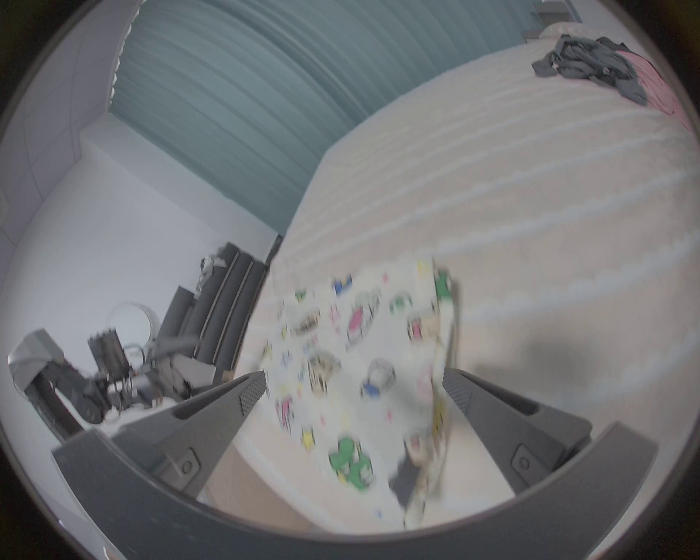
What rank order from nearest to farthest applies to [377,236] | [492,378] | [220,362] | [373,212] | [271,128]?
[492,378]
[377,236]
[373,212]
[271,128]
[220,362]

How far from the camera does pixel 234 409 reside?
6.0 centimetres

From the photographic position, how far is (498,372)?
111mm

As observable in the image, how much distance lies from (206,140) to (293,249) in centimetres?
179.1

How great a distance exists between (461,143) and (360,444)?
437 mm

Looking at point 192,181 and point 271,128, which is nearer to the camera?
point 271,128

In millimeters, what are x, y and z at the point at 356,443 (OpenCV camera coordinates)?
(6, 127, 120)

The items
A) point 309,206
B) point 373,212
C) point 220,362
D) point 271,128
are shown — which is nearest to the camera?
point 373,212

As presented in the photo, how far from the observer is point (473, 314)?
0.482ft

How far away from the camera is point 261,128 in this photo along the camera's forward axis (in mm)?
1192

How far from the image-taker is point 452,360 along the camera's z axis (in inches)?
5.48

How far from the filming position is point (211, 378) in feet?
4.58

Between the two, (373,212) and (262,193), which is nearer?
(373,212)

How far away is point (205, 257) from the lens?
5.659 ft

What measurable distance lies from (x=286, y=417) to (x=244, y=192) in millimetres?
2186

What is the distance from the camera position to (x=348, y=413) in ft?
0.46

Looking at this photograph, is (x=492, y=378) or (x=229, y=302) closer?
(x=492, y=378)

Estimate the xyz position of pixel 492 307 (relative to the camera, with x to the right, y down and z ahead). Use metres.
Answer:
(0.122, 0.023, 0.138)

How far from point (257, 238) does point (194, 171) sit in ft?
3.46

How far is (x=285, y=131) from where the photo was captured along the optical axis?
4.036 feet

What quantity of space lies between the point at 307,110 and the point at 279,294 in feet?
4.75

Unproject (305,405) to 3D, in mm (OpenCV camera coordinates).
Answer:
(-45, 128, 170)

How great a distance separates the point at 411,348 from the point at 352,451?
0.10 m
